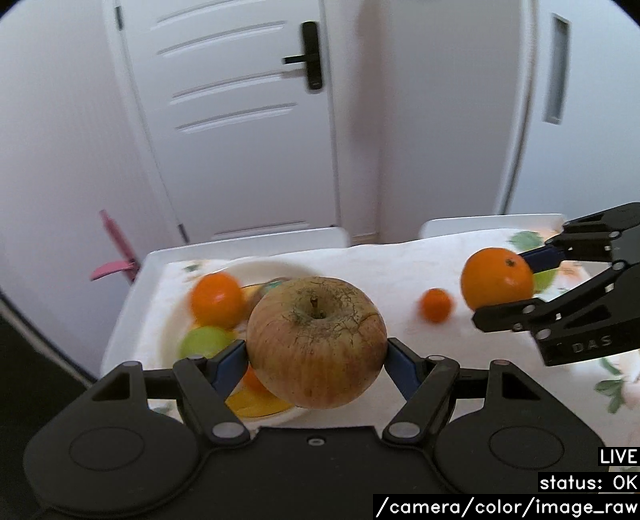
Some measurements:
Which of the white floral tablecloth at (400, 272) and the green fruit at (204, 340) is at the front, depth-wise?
the green fruit
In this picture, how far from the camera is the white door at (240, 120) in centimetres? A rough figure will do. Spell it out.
one hundred two centimetres
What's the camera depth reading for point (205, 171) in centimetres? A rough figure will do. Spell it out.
one hundred fifteen centimetres
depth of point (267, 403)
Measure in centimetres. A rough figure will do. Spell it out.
twenty-four centimetres
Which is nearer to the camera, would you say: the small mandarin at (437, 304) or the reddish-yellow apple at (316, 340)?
the reddish-yellow apple
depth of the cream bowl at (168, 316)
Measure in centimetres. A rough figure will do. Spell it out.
twenty-nine centimetres
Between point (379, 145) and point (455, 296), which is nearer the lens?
point (455, 296)
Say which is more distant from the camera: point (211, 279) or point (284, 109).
point (284, 109)
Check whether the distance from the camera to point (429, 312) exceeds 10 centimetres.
yep
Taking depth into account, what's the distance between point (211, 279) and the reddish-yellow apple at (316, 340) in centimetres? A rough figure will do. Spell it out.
twenty-one centimetres
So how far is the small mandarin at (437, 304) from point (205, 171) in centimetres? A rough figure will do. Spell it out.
one hundred fifteen centimetres
